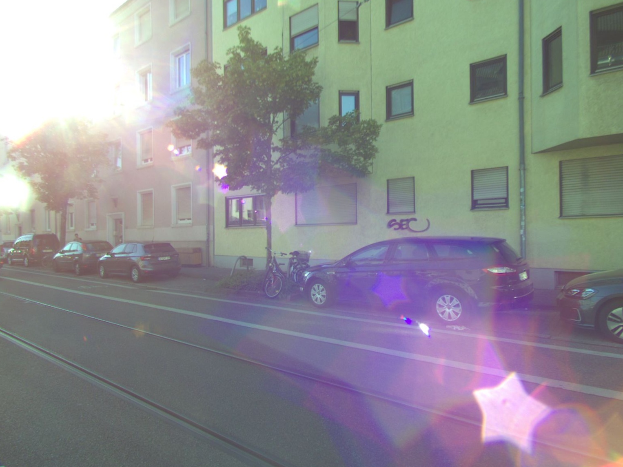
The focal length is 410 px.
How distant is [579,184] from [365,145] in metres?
4.84

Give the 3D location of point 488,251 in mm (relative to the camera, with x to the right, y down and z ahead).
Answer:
(2921, 296, 6930)

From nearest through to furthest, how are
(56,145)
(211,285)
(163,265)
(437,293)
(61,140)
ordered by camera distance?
(437,293) < (211,285) < (163,265) < (56,145) < (61,140)

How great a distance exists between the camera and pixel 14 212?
29.2m

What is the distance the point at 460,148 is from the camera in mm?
10994

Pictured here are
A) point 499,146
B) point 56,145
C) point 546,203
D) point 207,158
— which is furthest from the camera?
point 56,145

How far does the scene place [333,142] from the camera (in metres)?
11.3

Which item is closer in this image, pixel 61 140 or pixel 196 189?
pixel 196 189

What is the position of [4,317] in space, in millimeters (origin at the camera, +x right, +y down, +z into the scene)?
(-5809, 1553, 7358)

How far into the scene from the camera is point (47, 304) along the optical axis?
878 centimetres

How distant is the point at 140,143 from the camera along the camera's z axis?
21346 millimetres

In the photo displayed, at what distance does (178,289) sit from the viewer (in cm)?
1260

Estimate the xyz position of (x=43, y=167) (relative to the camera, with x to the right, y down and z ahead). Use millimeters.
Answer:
(-13213, -3175, 19286)

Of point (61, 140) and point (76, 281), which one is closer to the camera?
point (76, 281)

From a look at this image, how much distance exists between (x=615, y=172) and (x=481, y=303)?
197 inches

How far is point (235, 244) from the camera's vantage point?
648 inches

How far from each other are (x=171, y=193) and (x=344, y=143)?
11372 millimetres

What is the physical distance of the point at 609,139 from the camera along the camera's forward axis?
8.90 metres

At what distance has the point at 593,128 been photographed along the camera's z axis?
8.47m

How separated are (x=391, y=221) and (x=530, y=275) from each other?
5.26 metres

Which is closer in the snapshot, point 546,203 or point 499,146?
point 546,203

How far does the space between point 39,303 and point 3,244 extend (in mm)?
7338

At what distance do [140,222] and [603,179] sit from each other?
19657mm
